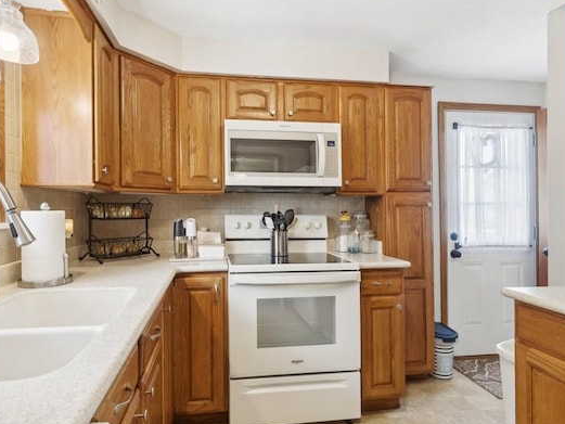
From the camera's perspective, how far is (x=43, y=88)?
1644 millimetres

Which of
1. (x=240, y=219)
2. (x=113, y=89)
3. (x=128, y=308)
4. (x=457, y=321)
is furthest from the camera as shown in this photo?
(x=457, y=321)

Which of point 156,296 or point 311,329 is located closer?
point 156,296

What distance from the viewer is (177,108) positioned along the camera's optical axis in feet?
7.50

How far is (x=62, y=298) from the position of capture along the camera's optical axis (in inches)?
53.6

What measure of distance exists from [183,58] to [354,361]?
2.18 metres

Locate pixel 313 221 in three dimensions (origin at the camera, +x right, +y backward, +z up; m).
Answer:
(0.24, -2.70, -0.08)

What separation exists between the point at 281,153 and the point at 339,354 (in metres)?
1.30

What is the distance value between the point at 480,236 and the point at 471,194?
0.38 meters

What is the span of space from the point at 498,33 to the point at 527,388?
2.14 metres

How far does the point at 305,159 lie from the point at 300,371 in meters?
1.31

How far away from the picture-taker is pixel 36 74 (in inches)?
64.4

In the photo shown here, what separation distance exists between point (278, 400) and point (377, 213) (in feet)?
4.75

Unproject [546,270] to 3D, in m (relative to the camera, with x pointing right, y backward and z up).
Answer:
(2.25, -3.11, -0.50)

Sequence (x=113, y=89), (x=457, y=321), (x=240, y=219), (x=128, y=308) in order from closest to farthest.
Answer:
1. (x=128, y=308)
2. (x=113, y=89)
3. (x=240, y=219)
4. (x=457, y=321)

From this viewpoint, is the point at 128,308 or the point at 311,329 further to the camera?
the point at 311,329

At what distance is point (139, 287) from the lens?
141cm

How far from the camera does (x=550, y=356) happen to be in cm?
131

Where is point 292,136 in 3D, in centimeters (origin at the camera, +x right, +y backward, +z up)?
(6, -233, 50)

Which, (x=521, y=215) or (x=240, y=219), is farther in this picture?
(x=521, y=215)

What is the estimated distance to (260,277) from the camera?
1960 millimetres

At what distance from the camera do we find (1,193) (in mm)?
856

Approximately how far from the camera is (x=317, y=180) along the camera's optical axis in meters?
2.34
